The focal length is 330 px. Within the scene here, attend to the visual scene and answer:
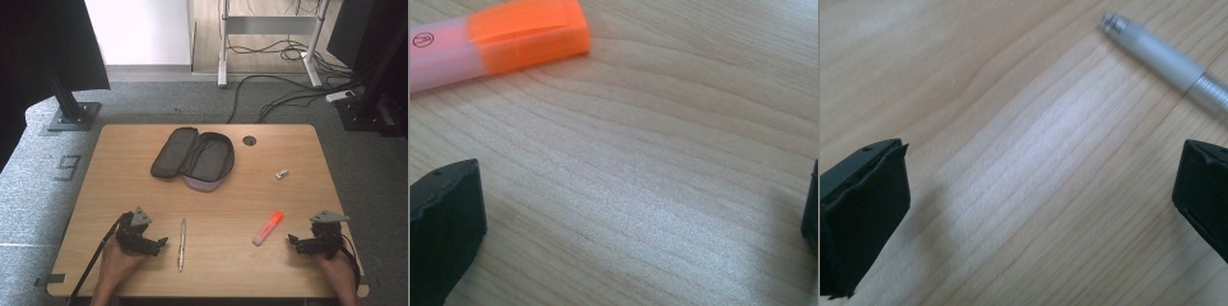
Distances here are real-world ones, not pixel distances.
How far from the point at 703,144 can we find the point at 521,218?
6.3cm

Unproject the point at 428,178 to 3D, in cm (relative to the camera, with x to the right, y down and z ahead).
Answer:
(-4.0, 0.6, 7.0)

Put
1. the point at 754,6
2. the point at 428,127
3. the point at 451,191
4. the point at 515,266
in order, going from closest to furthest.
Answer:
the point at 451,191 < the point at 515,266 < the point at 428,127 < the point at 754,6

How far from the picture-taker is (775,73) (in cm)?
12.2

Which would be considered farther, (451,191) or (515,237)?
(515,237)

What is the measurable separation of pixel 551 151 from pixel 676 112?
1.80 inches

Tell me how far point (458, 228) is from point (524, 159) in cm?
4.0

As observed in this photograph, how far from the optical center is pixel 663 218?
3.87 inches

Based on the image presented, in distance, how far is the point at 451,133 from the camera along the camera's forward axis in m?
0.111

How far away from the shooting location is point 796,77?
0.400ft

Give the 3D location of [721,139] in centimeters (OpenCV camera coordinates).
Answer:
(3.6, -0.5, 11.0)

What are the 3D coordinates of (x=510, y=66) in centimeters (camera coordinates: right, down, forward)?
(-3.8, -3.2, 11.8)

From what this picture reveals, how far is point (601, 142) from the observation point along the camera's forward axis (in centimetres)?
11.0

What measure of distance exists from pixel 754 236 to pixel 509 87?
0.319ft

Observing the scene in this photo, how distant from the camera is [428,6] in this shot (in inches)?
5.49

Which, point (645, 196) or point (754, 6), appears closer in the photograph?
point (645, 196)

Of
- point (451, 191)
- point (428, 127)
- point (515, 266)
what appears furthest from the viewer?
point (428, 127)

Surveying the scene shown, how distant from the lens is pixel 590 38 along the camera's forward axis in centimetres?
11.9

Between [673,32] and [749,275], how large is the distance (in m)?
0.094

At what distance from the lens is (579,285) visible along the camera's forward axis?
0.090 meters

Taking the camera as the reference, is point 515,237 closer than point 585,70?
Yes

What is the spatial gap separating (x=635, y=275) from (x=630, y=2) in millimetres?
111

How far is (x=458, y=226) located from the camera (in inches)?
2.76
